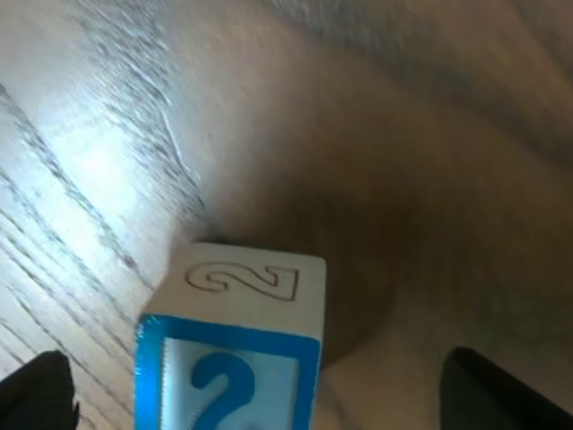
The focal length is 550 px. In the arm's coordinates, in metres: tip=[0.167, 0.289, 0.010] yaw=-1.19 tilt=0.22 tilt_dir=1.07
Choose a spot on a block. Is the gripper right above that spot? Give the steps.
Block: at (230, 321)
Going straight down, the gripper lands at: (248, 392)
Error right in the picture ≈ -0.002 m
Error up in the picture ≈ 0.017 m
Picture right, in the arm's axes = (cos(yaw), sin(yaw)) = (cos(-1.19), sin(-1.19)) = (0.372, -0.928)
Picture up, in the arm's axes = (-sin(yaw), cos(yaw)) = (0.928, 0.372)
Move = error right · picture right + error up · picture up = -0.002 · (0.372, -0.928) + 0.017 · (0.928, 0.372) = (0.015, 0.008) m
Target = tip + move = (0.167, 0.289) + (0.015, 0.008) = (0.182, 0.297) m
Length of the move = √(0.015² + 0.008²) = 0.017 m
Lined up (within 0.02 m)? 0.017 < 0.02, so yes
